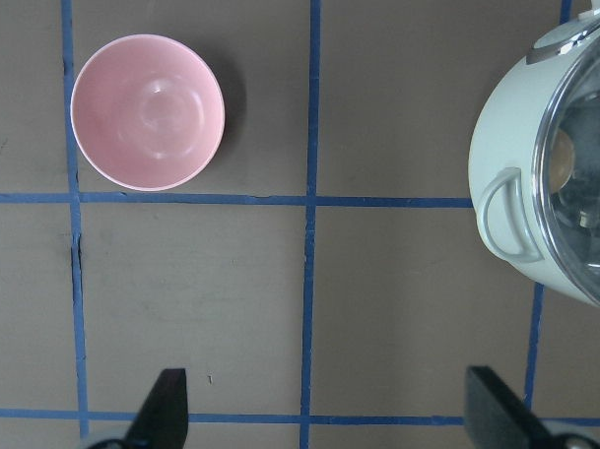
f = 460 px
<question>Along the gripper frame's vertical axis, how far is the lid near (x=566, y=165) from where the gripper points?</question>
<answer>Move 0.074 m up.</answer>
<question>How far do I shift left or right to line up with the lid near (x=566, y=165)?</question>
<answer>It's 0.234 m to the right.</answer>
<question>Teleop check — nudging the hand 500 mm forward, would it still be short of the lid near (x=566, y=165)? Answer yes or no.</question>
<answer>No.</answer>
